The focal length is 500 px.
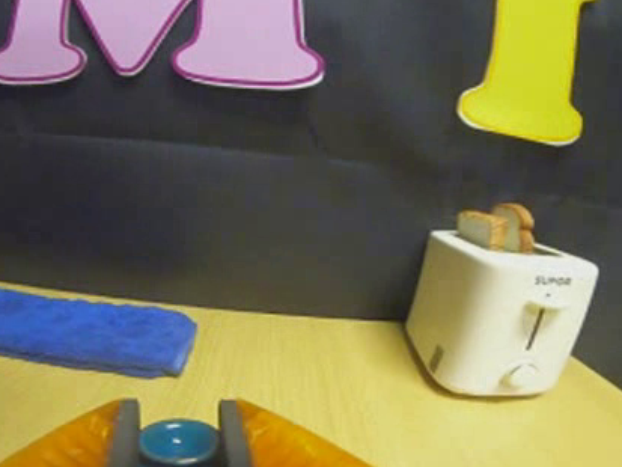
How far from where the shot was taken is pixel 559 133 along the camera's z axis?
558mm

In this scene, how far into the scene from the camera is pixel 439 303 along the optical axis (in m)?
0.468

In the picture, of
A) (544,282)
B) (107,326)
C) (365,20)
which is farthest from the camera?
(365,20)

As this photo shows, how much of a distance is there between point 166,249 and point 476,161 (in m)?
0.402

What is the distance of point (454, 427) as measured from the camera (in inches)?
14.17

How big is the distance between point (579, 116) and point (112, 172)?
0.611 metres

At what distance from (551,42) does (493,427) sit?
509 millimetres

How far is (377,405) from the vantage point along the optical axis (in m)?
0.393

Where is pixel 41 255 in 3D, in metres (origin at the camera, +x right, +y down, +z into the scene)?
(-0.346, 0.033, 0.549)

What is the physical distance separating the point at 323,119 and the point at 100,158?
26.7 centimetres

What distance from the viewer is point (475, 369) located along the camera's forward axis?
393 mm

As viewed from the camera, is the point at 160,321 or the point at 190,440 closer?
the point at 190,440

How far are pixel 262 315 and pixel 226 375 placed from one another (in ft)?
0.600

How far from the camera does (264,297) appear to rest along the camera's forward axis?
59.9 centimetres

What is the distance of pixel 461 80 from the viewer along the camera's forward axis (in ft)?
1.761

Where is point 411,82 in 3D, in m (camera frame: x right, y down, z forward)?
(0.127, -0.197, 0.533)

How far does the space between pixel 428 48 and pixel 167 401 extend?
0.508 m

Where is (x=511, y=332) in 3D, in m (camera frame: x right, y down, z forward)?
(0.176, 0.091, 0.377)

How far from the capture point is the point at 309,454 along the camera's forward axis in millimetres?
109

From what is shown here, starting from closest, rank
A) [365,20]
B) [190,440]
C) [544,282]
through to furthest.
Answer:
[190,440], [544,282], [365,20]

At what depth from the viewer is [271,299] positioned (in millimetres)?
601

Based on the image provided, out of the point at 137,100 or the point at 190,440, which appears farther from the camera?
the point at 137,100
